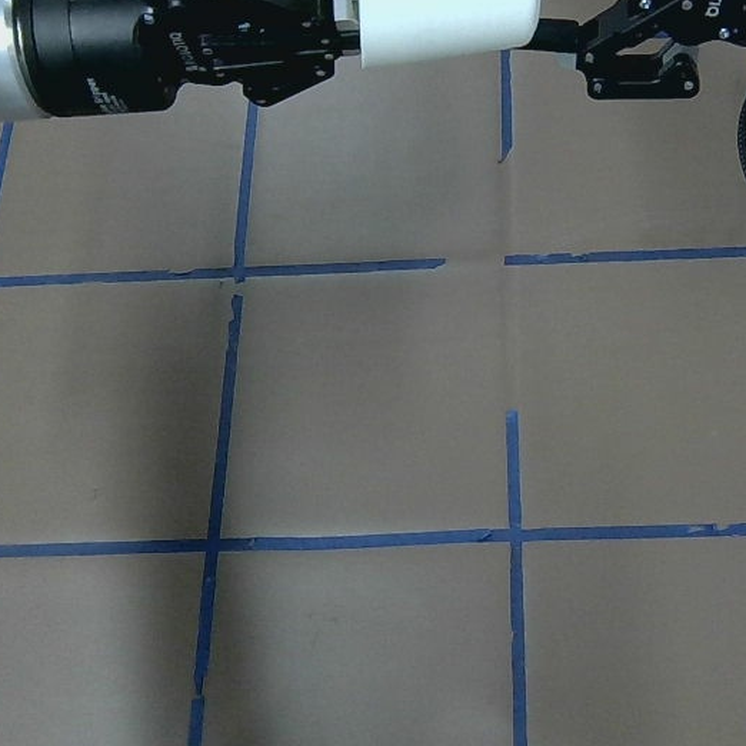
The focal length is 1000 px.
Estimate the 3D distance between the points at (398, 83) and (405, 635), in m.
0.503
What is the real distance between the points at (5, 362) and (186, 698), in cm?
33.3
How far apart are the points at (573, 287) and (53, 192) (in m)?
0.498
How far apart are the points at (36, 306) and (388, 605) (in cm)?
41.6
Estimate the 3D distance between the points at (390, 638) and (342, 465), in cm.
14.1
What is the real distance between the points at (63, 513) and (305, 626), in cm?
22.1
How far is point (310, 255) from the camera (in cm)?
90.1
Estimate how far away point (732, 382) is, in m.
0.829
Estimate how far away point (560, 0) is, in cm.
99.7
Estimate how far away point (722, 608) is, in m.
0.752
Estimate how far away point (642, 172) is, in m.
0.911
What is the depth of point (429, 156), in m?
0.936
